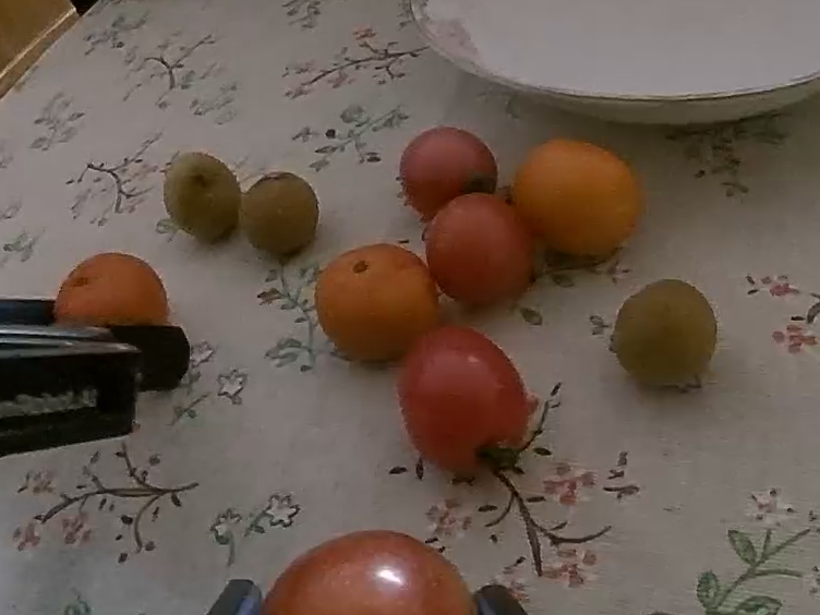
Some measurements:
<question>Judging by the image, how wide do you think the red tomato seen at (461,392) is?</question>
<answer>Around 0.028 m across.</answer>
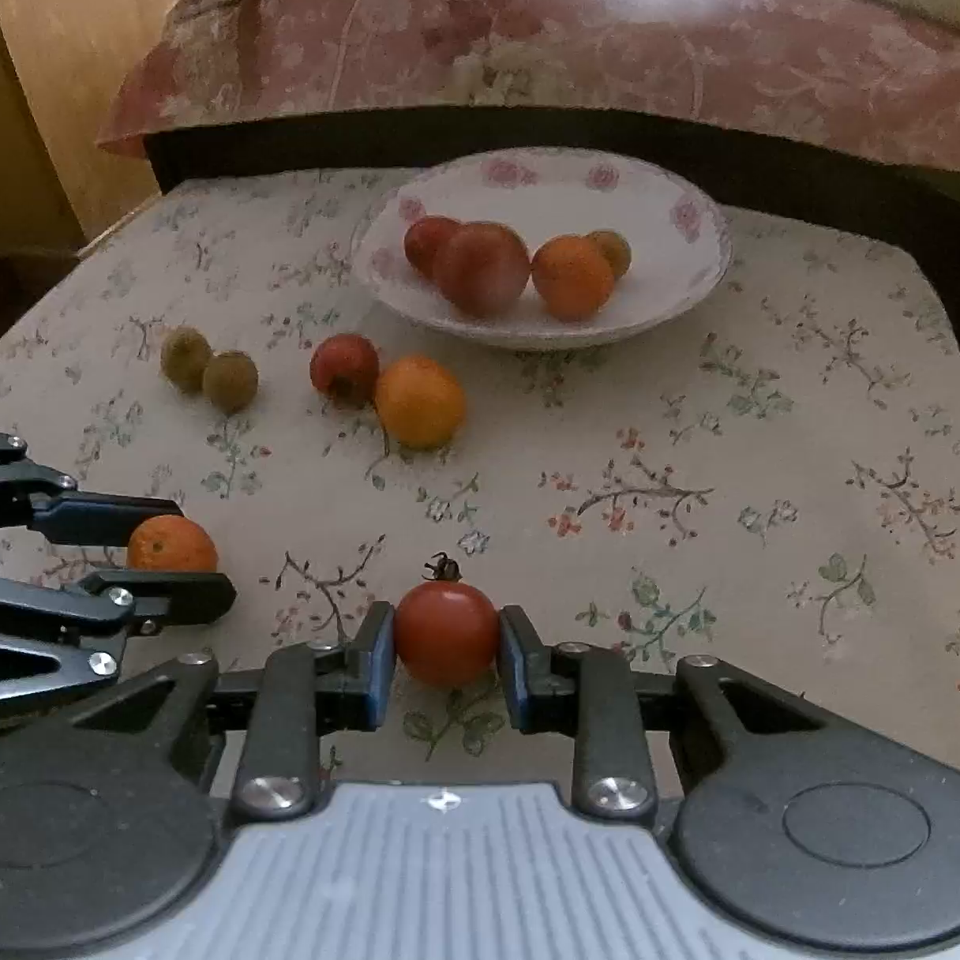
<question>Judging by the image, how wide do you think the orange fruit seen at (418,395) is?</question>
<answer>Around 0.035 m across.</answer>
